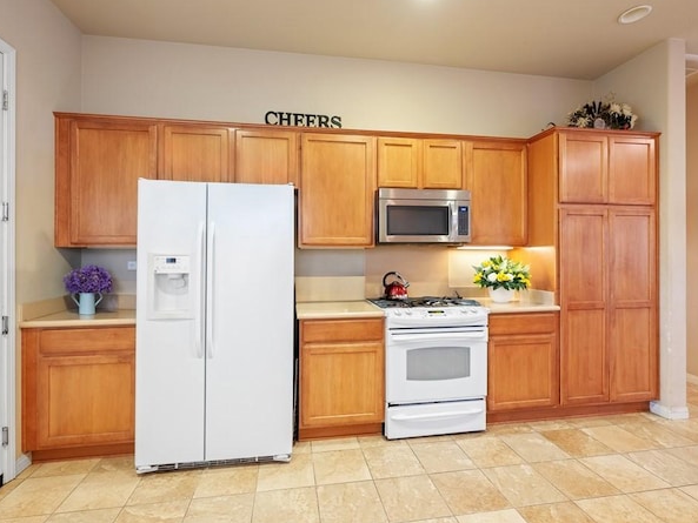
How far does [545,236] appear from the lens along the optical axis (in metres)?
3.13

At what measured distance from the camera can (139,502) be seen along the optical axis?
6.62ft

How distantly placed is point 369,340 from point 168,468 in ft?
4.93

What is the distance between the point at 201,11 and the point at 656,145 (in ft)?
12.2

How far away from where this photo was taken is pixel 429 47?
3208mm

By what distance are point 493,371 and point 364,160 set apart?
194cm

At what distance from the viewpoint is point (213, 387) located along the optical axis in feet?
7.67

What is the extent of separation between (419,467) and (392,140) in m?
2.37

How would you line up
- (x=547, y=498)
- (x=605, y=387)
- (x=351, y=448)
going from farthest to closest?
(x=605, y=387)
(x=351, y=448)
(x=547, y=498)

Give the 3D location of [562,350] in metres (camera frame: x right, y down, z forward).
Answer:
(1.69, 0.71, 3.04)

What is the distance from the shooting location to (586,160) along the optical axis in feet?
10.1

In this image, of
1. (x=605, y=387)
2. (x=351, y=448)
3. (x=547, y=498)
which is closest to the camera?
(x=547, y=498)

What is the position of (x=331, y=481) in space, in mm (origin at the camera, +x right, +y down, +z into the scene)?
(-105, 1290, 2231)

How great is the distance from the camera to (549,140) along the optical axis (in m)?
3.09

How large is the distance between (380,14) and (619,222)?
2.49m

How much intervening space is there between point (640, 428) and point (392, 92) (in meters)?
3.40

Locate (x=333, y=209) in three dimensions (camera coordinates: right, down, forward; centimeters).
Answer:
(-12, -41, 302)

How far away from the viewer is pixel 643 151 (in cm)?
317

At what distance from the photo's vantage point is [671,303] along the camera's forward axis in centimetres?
311

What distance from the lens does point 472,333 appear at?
2847 millimetres

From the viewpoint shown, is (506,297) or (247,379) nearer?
(247,379)

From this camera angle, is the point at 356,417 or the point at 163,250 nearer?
the point at 163,250

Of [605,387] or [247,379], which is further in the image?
[605,387]
